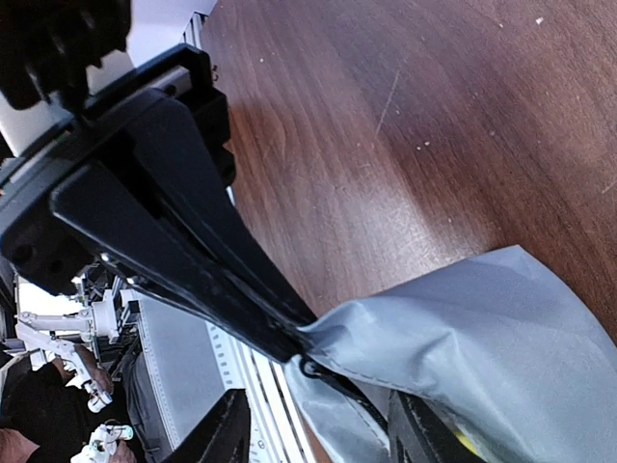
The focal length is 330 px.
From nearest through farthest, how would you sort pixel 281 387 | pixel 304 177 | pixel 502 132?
pixel 502 132, pixel 304 177, pixel 281 387

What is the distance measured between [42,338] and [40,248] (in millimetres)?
918

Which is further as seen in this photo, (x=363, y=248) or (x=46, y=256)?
(x=363, y=248)

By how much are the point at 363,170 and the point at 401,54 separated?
3.06 inches

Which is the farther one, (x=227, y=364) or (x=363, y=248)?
(x=227, y=364)

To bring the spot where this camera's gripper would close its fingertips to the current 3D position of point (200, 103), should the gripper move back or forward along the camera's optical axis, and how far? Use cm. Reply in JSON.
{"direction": "forward", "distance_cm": 1.8}

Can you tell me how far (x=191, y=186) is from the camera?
81 mm

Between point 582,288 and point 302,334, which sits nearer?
point 302,334

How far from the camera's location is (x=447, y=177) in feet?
0.525

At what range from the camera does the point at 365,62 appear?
19.7 cm

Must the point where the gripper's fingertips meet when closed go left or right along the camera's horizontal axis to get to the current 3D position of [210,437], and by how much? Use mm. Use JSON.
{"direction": "left", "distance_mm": 26}

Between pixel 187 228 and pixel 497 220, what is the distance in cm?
13.5

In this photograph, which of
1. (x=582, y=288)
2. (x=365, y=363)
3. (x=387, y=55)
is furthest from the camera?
(x=387, y=55)

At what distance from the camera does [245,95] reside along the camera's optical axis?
0.309 meters

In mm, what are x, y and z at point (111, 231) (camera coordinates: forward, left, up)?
(72, 51, 0)

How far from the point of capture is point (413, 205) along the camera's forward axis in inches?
6.96

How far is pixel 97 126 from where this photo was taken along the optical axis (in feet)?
0.259

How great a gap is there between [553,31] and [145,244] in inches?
7.53

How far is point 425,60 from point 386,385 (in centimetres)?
17.0

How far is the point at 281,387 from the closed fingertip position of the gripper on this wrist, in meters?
0.202

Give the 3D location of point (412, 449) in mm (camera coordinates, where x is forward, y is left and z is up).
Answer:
(69, -26, -57)

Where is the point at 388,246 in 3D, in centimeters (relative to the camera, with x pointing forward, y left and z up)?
(18.9, -4.4, -1.0)

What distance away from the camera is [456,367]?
6.6cm

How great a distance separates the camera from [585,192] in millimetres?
108

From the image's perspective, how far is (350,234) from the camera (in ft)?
0.692

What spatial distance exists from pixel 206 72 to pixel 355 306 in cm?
9.6

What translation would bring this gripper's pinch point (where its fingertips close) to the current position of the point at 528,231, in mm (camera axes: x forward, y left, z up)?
(37, -98, 54)
